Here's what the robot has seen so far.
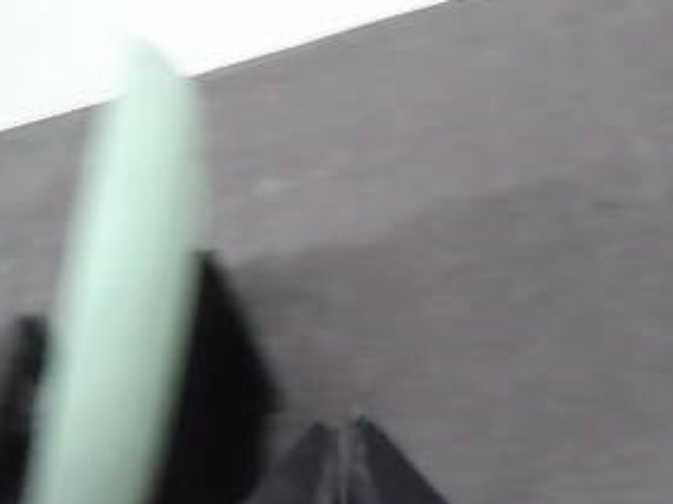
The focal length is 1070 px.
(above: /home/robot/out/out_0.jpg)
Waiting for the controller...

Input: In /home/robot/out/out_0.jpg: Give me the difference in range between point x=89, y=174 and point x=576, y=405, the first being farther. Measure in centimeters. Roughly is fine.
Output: 28
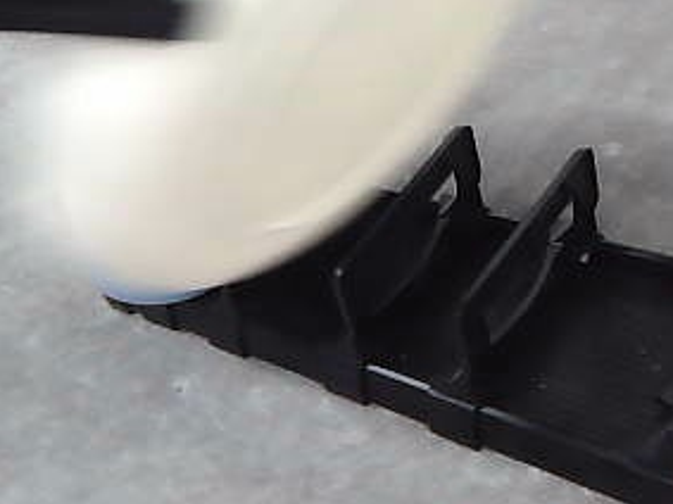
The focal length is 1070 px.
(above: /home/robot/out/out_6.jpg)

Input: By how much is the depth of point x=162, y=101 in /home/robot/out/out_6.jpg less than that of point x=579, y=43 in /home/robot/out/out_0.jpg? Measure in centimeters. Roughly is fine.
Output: 36
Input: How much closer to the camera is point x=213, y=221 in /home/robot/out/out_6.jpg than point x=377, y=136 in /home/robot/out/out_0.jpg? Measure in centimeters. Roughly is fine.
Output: 31
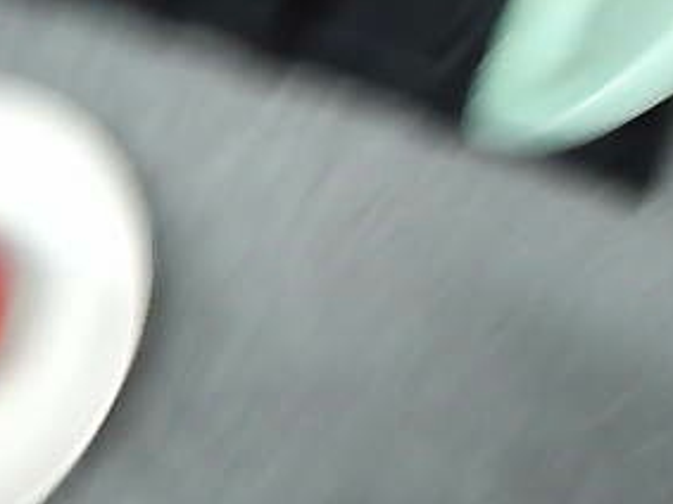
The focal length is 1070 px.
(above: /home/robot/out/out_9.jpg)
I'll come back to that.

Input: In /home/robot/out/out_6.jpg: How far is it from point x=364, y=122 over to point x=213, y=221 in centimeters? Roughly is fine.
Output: 6
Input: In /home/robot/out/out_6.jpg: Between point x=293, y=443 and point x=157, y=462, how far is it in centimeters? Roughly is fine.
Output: 6
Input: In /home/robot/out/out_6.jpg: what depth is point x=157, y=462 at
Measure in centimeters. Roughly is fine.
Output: 48
